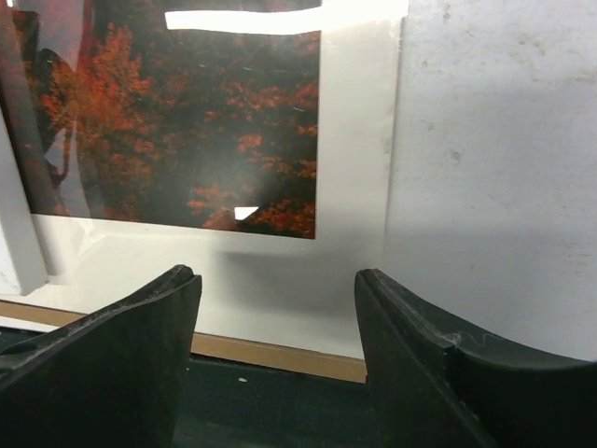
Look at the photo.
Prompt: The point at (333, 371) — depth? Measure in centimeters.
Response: 17.5 centimeters from the camera.

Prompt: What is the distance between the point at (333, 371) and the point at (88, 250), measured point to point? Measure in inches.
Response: Looks like 4.9 inches.

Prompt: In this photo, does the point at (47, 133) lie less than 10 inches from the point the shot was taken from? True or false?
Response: true

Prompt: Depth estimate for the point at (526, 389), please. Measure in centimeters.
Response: That's 4.8 centimeters.

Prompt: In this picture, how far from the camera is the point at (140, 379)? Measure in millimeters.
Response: Around 89 millimeters.

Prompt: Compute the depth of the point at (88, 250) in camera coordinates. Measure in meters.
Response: It's about 0.182 meters away.

